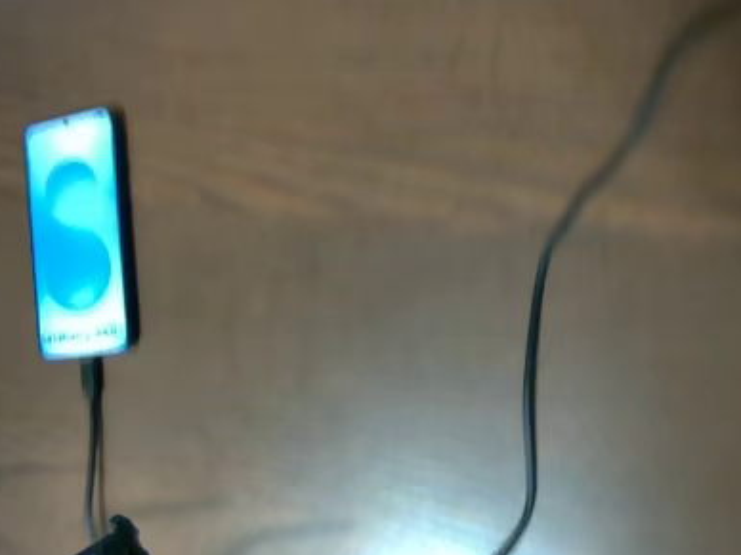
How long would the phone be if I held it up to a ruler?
16.0 centimeters
